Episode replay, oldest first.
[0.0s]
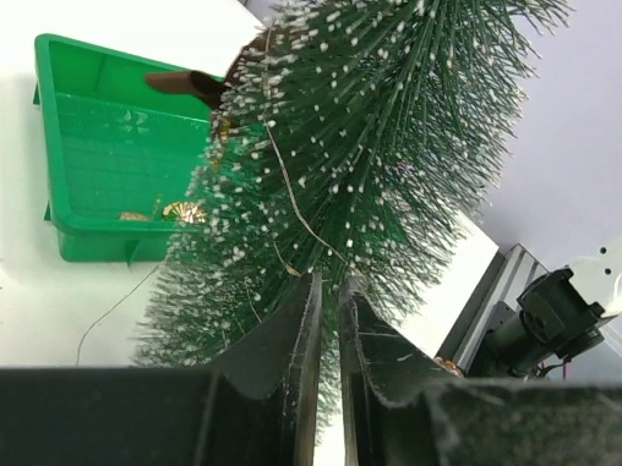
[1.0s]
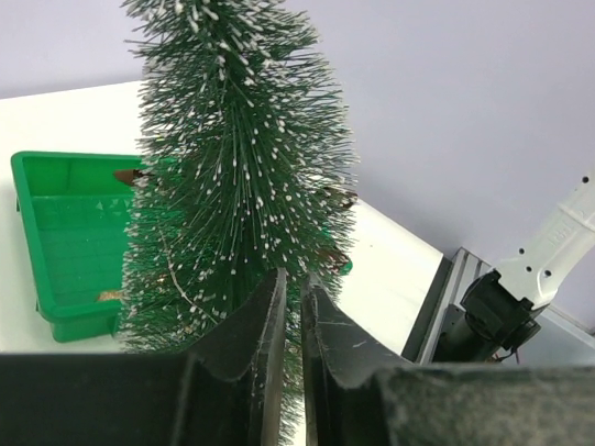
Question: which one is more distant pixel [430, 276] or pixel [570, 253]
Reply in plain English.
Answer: Between pixel [430, 276] and pixel [570, 253], the greater distance from the camera belongs to pixel [430, 276].

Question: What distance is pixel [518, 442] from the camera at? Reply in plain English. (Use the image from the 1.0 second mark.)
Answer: The camera is separated from pixel [518, 442] by 3.0 cm.

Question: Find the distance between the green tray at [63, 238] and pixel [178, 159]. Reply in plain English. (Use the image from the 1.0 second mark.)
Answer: The segment joining the green tray at [63, 238] and pixel [178, 159] has a length of 41.7 cm.

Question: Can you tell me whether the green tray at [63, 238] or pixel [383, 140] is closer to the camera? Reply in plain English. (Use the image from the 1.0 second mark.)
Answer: Of the two, the green tray at [63, 238] and pixel [383, 140], the one nearest the camera is the green tray at [63, 238].

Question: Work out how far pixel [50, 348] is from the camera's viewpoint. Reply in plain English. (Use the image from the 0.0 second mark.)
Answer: The camera sees pixel [50, 348] at a depth of 34.3 cm.

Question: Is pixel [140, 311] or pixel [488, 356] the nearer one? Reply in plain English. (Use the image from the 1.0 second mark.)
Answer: Comparing how far pixel [140, 311] and pixel [488, 356] are from the camera, the nearer is pixel [140, 311].

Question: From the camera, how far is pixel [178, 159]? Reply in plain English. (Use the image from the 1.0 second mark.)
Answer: Pixel [178, 159] has a depth from the camera of 14.4 cm.

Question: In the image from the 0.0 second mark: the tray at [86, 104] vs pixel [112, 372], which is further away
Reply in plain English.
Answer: Comparing the tray at [86, 104] with pixel [112, 372], the object at greater depth is the tray at [86, 104].

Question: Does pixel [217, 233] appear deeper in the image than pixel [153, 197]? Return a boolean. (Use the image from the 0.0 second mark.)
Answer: False

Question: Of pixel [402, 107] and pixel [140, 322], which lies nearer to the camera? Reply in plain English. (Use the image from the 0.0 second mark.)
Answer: When pixel [402, 107] and pixel [140, 322] are compared by distance to the camera, the closer is pixel [402, 107].

